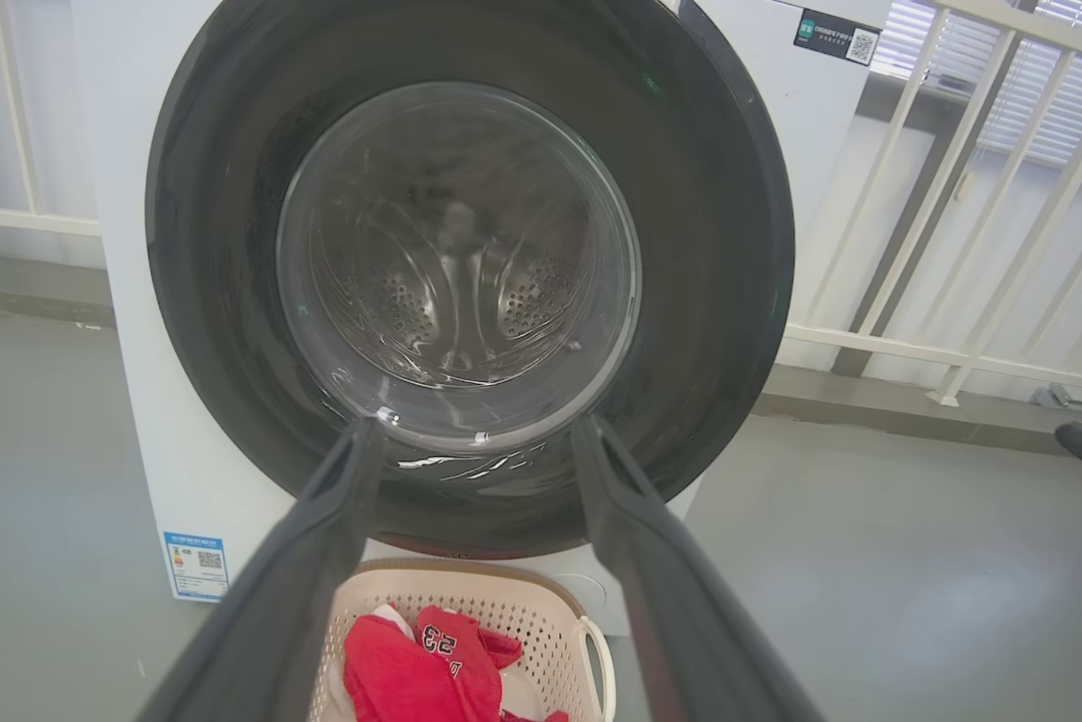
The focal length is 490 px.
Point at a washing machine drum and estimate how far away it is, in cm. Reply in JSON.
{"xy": [470, 207], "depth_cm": 44.1}
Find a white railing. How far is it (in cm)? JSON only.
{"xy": [29, 219], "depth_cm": 121.6}
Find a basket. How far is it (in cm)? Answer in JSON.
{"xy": [519, 605], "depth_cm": 58.8}
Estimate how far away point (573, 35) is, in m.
0.32
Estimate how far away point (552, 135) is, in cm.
37.9
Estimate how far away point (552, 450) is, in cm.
47.2
